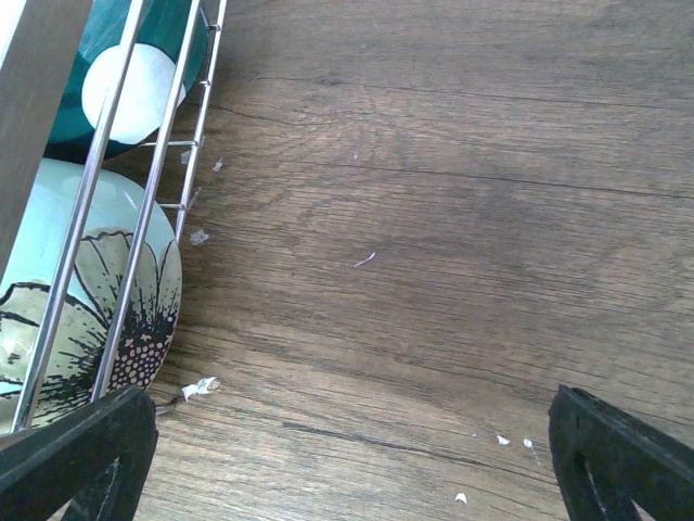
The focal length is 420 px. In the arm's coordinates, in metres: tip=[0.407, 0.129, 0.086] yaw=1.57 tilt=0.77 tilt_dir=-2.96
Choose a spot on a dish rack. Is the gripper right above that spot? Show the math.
Dish rack: at (25, 86)
Going straight down, the gripper lands at: (383, 407)
Gap right in the picture ~ -0.063 m
Gap up in the picture ~ 0.065 m
Picture right, in the arm's axes = (cos(yaw), sin(yaw)) = (cos(1.57), sin(1.57)) = (0.001, 1.000)
Picture up, in the arm's axes = (-sin(yaw), cos(yaw)) = (-1.000, 0.001)
Move = gap right * picture right + gap up * picture up = -0.063 * (0.001, 1.000) + 0.065 * (-1.000, 0.001) = (-0.065, -0.063) m
New position = tip + move = (0.407, 0.129) + (-0.065, -0.063) = (0.342, 0.066) m
Length of the move = sqrt((-0.065)**2 + (-0.063)**2) = 0.091 m
Lined up (within 0.02 m)? 0.091 >= 0.02, so no
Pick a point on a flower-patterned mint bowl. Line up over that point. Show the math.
Flower-patterned mint bowl: at (106, 238)
Going straight down, the gripper lands at: (383, 407)
Gap right in the picture ~ -0.084 m
Gap up in the picture ~ 0.053 m
Picture right, in the arm's axes = (cos(yaw), sin(yaw)) = (cos(1.57), sin(1.57)) = (0.001, 1.000)
Picture up, in the arm's axes = (-sin(yaw), cos(yaw)) = (-1.000, 0.001)
Move = gap right * picture right + gap up * picture up = -0.084 * (0.001, 1.000) + 0.053 * (-1.000, 0.001) = (-0.053, -0.084) m
New position = tip + move = (0.407, 0.129) + (-0.053, -0.084) = (0.354, 0.045) m
Length of the move = sqrt((-0.053)**2 + (-0.084)**2) = 0.099 m
Lined up before moving (within 0.02 m)? 0.099 >= 0.02, so no
